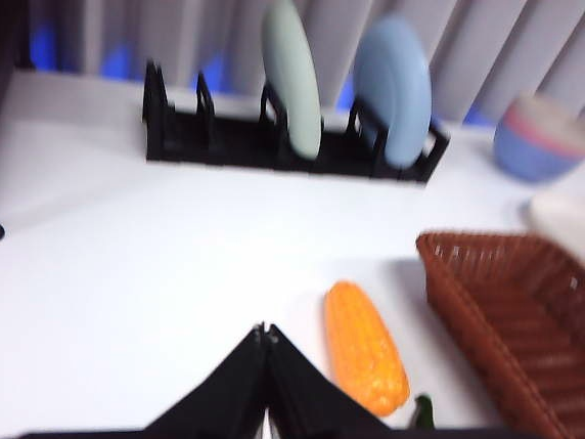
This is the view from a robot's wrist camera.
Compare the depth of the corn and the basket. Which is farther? The basket.
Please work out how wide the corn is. Roughly 6 cm.
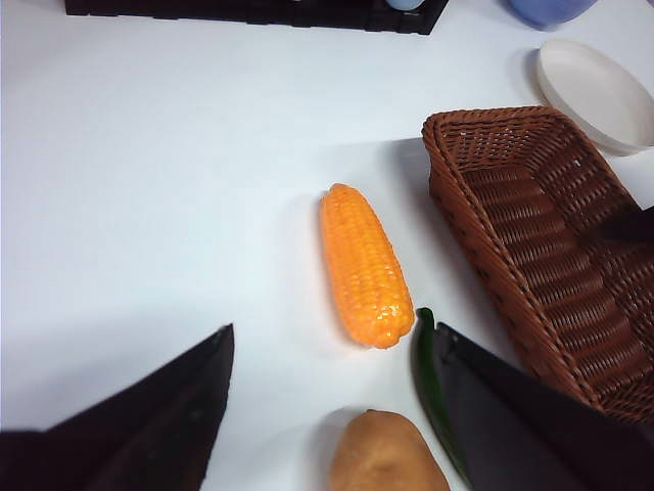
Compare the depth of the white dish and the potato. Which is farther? The white dish.
